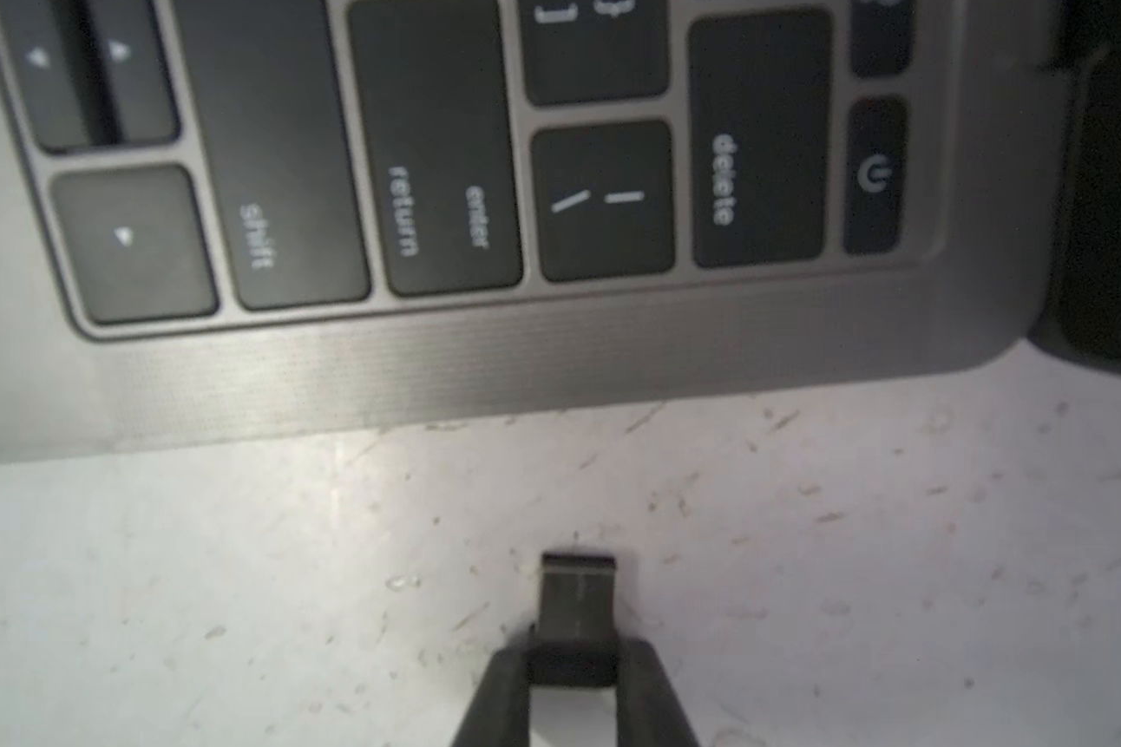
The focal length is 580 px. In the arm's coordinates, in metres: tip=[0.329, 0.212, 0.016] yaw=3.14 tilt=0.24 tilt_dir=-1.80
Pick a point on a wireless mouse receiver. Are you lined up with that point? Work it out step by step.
Wireless mouse receiver: at (578, 602)
Spot straight below the gripper: (568, 677)
Gap right in the image ≈ 0.002 m
Gap up in the image ≈ 0.013 m
Image right, in the arm's axes = (cos(yaw), sin(yaw)) = (cos(3.14), sin(3.14)) = (-1.000, 0.002)
Image up, in the arm's axes = (-sin(yaw), cos(yaw)) = (-0.002, -1.000)
Move = gap right · image right + gap up · image up = 0.002 · (-1.000, 0.002) + 0.013 · (-0.002, -1.000) = (-0.002, -0.013) m
Goal = tip + move = (0.329, 0.212) + (-0.002, -0.013) = (0.327, 0.199) m
Length of the move = √((-0.002)² + (-0.013)²) = 0.013 m
Lined up (within 0.02 m)? 0.013 < 0.02, so yes
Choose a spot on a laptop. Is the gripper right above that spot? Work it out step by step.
Laptop: at (374, 368)
Spot straight below the gripper: (568, 677)
Gap right in the image ≈ -0.026 m
Gap up in the image ≈ 0.051 m
Image right, in the arm's axes = (cos(yaw), sin(yaw)) = (cos(3.14), sin(3.14)) = (-1.000, 0.002)
Image up, in the arm's axes = (-sin(yaw), cos(yaw)) = (-0.002, -1.000)
Move = gap right · image right + gap up · image up = -0.026 · (-1.000, 0.002) + 0.051 · (-0.002, -1.000) = (0.026, -0.051) m
Goal = tip + move = (0.329, 0.212) + (0.026, -0.051) = (0.355, 0.161) m
Length of the move = √(0.026² + (-0.051)²) = 0.057 m
Lined up (within 0.02 m)? 0.057 ≥ 0.02, so no
